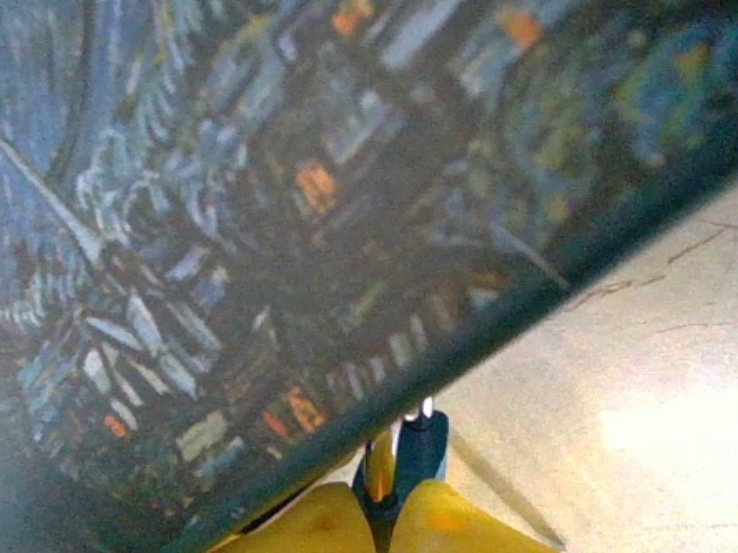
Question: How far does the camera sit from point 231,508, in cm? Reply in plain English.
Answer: Point 231,508 has a depth from the camera of 6.8 centimetres.

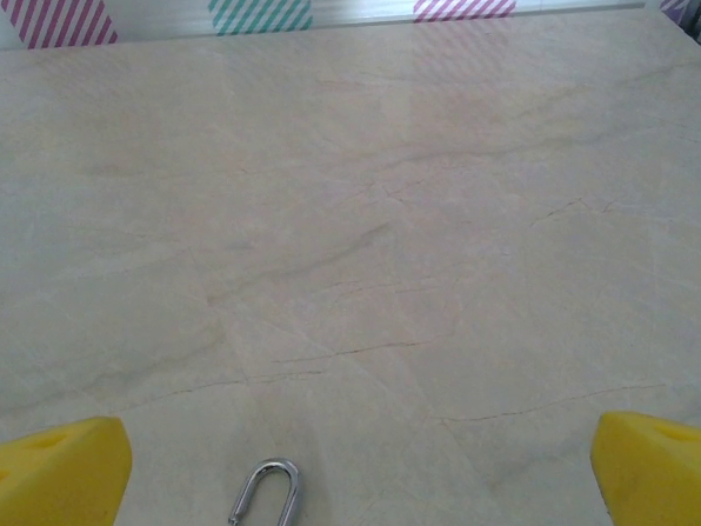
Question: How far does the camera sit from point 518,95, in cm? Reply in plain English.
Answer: Point 518,95 has a depth from the camera of 30.9 centimetres.

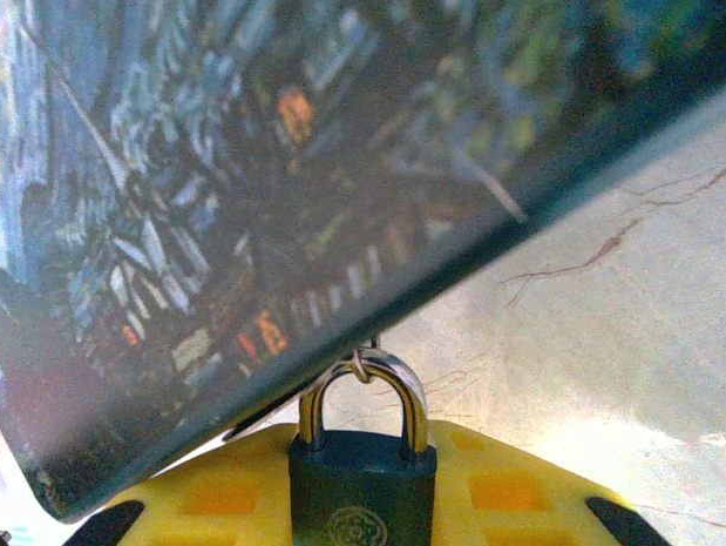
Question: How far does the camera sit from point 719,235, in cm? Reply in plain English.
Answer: Point 719,235 has a depth from the camera of 7.9 centimetres.

